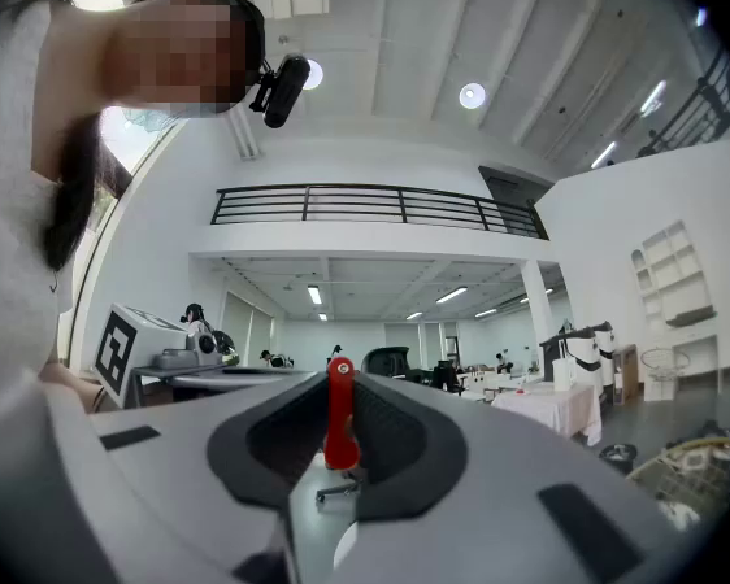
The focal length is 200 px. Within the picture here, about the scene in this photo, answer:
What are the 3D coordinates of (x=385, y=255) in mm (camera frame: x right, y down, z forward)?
(260, -473, 2484)

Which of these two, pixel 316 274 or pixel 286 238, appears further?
pixel 316 274

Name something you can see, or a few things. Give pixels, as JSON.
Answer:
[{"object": "knife", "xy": [338, 414]}]

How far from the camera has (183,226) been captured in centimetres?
182.2

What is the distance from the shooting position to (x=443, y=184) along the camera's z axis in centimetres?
310.9

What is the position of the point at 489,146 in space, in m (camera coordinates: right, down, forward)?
(2.943, -3.303, 3.499)

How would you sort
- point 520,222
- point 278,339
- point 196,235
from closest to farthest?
point 196,235 < point 520,222 < point 278,339

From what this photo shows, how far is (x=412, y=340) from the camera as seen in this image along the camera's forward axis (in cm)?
559.8

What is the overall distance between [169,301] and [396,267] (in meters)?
3.33

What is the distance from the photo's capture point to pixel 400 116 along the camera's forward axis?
3.05 meters

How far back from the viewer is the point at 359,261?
3068 mm

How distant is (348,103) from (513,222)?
12.407 feet

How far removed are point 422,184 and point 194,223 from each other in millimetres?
3582

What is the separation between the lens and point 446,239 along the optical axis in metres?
2.51

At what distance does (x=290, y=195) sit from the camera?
2.57 meters

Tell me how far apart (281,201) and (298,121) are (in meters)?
1.95

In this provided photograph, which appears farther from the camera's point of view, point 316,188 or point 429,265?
point 429,265

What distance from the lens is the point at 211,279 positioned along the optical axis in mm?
2570
